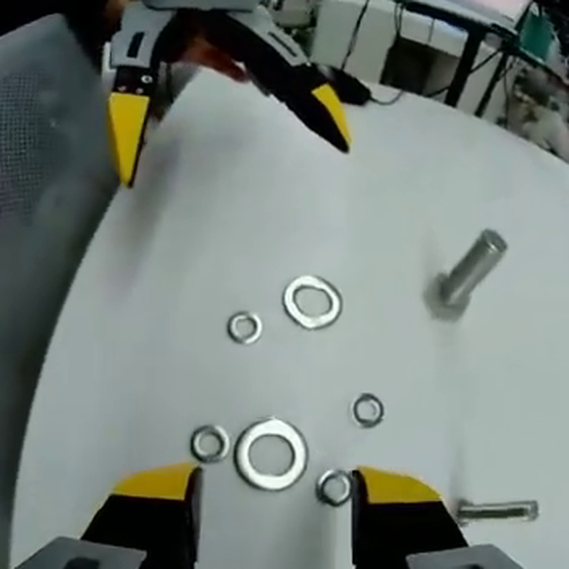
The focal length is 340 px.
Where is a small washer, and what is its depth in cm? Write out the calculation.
Position in the image: (209, 442)
Endpoints: (189, 444), (230, 444)
Size in the image = 230 - 189 = 41 px
True size ~ 2.0 cm
Depth = focal length * true size / size in the image = 340 * 2.0 / 41 = 16.6 cm
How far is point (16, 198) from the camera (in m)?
0.175
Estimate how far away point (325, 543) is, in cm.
13.6
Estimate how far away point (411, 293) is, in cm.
21.0
